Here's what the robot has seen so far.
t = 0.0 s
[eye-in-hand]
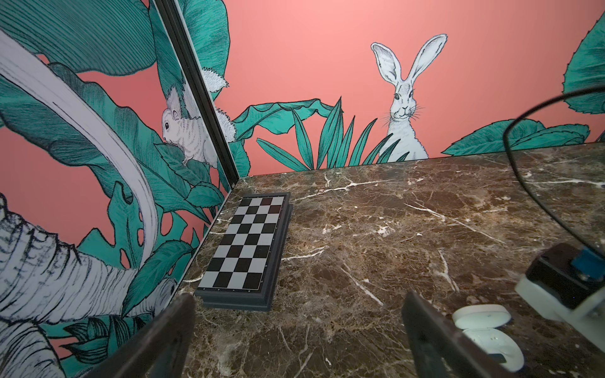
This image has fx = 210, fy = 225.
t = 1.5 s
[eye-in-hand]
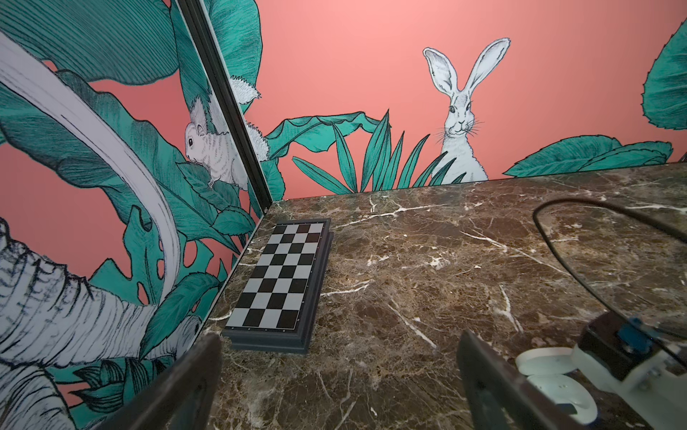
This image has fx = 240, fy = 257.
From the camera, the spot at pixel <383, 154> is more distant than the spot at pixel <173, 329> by 0.22 m.
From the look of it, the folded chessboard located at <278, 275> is 0.42 m from the camera.
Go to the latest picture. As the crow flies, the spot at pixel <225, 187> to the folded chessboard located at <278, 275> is 0.27 m.
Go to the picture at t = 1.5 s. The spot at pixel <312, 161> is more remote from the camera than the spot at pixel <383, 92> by 0.11 m.
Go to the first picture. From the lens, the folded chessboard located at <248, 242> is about 0.42 m away.
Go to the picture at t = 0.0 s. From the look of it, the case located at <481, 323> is 0.26 m from the camera.
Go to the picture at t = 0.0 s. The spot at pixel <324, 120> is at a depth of 0.61 m.
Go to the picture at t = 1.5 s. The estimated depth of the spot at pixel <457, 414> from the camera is 0.26 m.
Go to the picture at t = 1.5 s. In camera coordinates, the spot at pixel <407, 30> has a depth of 0.49 m.
